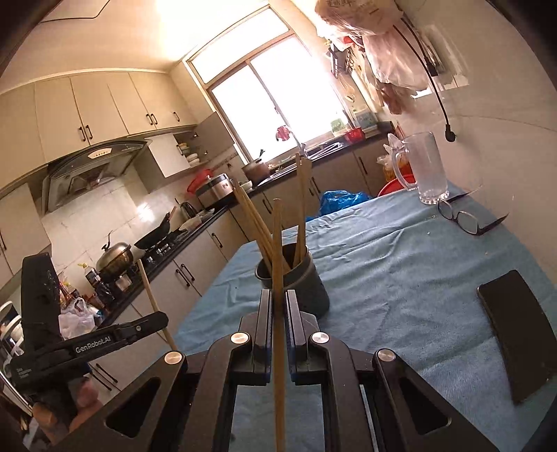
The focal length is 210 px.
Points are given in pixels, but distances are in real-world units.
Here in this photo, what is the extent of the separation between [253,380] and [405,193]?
575 mm

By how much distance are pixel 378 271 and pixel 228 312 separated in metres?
0.305

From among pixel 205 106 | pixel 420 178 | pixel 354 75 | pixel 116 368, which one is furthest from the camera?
pixel 205 106

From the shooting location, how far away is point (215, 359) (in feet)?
0.214

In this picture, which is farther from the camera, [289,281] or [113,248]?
[113,248]

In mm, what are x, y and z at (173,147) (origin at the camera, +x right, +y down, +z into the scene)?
(-942, -870, 1702)

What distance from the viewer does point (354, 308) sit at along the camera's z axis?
28.0cm

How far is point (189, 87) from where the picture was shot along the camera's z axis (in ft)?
5.851

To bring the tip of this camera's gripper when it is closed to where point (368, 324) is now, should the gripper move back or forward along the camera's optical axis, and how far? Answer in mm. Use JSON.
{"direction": "forward", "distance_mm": 113}

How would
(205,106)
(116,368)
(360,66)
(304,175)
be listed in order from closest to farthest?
(304,175) → (116,368) → (360,66) → (205,106)

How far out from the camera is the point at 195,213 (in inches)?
75.54

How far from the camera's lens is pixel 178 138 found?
6.319ft

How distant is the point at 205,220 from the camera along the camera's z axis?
5.251 ft

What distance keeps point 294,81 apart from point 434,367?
222.6 centimetres

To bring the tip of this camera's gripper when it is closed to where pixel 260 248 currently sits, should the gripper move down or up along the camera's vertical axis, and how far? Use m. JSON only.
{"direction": "up", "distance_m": 0.025}

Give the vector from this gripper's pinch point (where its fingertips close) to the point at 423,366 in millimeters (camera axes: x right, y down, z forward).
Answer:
(150, 92, 20)

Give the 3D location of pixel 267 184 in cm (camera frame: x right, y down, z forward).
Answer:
(-5.3, -42.6, 158.2)

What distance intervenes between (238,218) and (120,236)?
1.008m

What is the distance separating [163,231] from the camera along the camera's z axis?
1.338 m

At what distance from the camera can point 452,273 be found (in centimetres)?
21.9

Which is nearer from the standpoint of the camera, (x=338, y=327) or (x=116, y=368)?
(x=338, y=327)

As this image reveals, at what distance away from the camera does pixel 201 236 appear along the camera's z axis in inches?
55.84

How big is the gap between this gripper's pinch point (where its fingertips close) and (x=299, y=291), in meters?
0.151

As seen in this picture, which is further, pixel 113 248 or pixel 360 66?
pixel 113 248

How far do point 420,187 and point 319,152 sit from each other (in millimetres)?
1413

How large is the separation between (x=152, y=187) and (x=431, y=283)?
199.2 cm

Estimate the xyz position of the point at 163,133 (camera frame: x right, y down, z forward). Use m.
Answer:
(-1.025, -0.986, 1.595)
